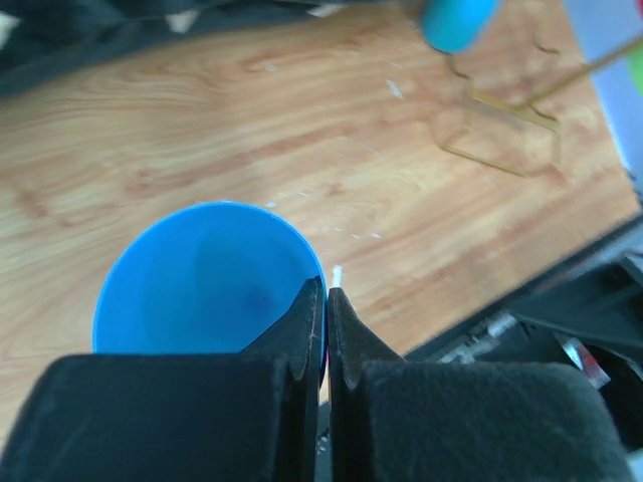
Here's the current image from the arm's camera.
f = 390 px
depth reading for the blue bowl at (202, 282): 166 mm.
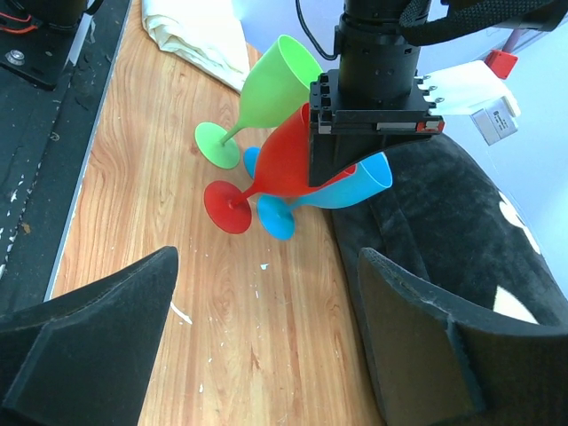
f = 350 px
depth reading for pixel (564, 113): 681 mm.
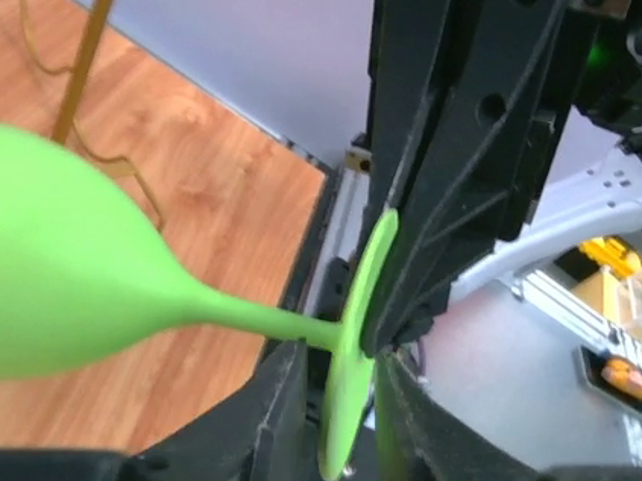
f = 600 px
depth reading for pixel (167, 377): 459 mm.
